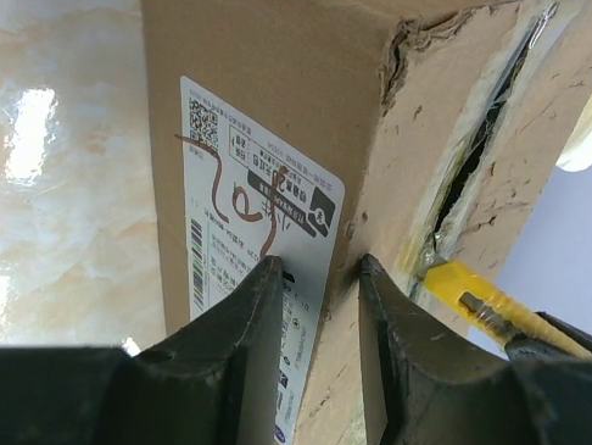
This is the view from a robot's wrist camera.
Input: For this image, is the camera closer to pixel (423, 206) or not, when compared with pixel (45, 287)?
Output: Yes
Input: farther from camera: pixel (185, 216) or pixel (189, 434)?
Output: Pixel (185, 216)
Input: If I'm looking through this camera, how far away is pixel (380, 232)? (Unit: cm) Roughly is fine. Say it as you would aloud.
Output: Fourteen centimetres
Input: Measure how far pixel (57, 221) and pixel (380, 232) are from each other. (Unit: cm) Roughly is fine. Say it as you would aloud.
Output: Twelve centimetres
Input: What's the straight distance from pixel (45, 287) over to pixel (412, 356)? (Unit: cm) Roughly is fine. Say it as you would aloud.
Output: Seventeen centimetres
